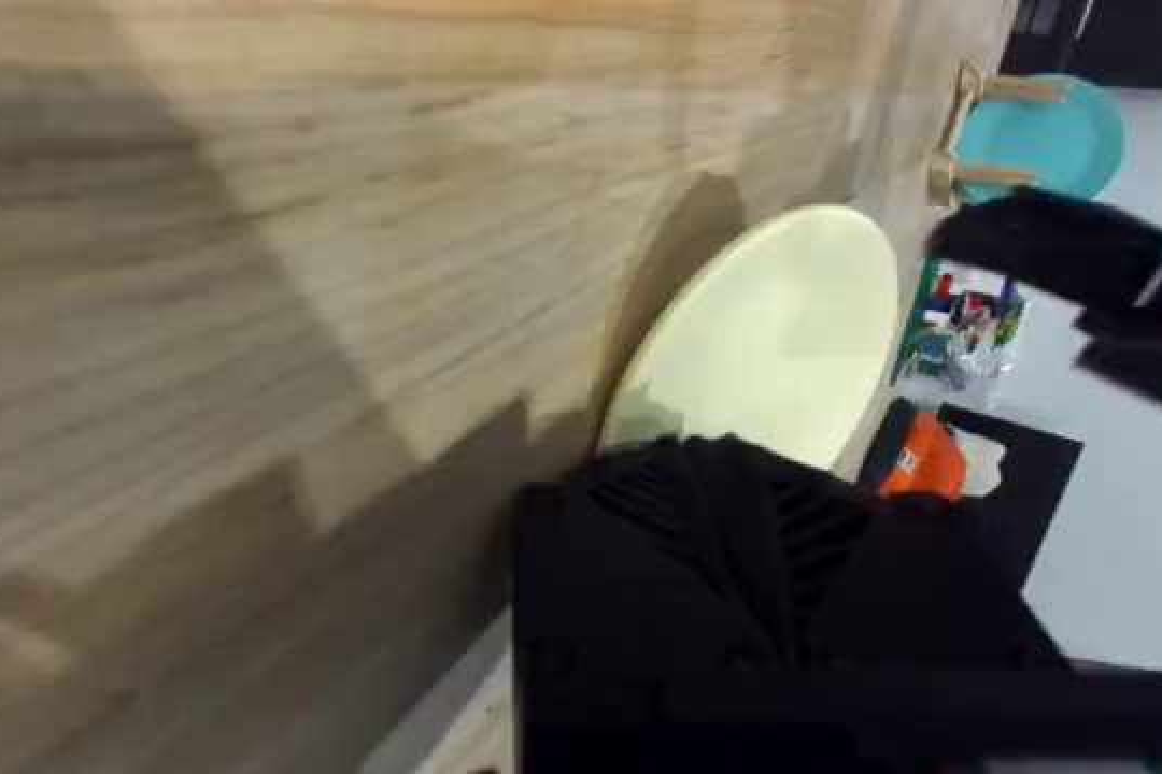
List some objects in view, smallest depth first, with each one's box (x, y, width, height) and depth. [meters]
teal plate: [958, 75, 167, 127]; 0.608 m
wooden dish rack: [927, 62, 142, 147]; 0.612 m

